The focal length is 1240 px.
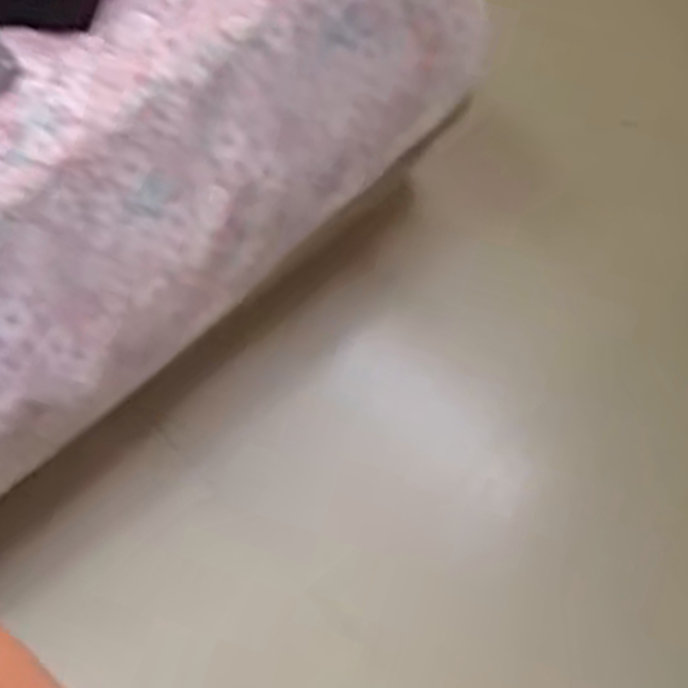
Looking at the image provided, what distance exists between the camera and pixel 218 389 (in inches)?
72.77

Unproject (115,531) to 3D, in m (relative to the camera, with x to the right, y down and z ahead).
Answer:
(-0.330, 0.270, 1.748)

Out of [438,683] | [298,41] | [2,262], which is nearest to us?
[2,262]

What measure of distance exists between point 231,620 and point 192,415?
31.0 cm

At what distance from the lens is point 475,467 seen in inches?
72.95

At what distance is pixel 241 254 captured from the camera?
4.691ft

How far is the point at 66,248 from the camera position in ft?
4.33

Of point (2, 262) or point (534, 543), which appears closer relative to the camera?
point (2, 262)

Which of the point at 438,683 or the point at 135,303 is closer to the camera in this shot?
the point at 135,303

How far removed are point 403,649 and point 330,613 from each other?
113 mm

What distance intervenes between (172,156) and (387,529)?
0.70 m

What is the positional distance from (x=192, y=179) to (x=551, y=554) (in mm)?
796

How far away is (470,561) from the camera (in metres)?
1.80

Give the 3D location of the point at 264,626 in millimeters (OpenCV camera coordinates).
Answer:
(-112, 397, 1716)

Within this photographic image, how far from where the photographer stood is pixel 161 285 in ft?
4.55

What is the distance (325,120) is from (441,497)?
0.62 m

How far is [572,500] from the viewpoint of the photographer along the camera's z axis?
185.1 cm

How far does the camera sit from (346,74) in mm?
1483

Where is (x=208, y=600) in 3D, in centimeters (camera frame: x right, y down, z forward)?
(-19.2, 36.4, 172.8)

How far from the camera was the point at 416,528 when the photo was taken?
1.80 metres

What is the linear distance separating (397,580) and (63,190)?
2.537 feet

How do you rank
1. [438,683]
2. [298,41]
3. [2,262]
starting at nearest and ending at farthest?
[2,262] < [298,41] < [438,683]
